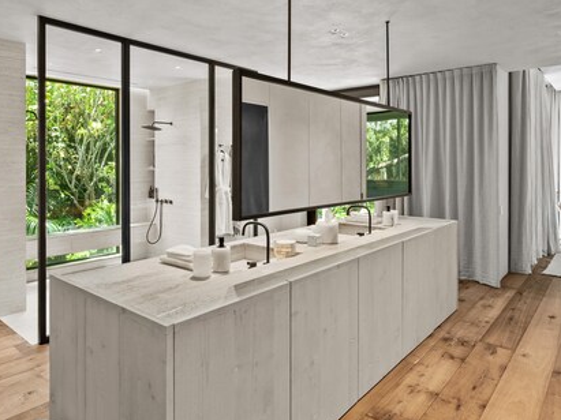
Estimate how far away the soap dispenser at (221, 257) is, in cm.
201.2
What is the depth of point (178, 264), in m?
2.137
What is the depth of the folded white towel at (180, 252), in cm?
216.6
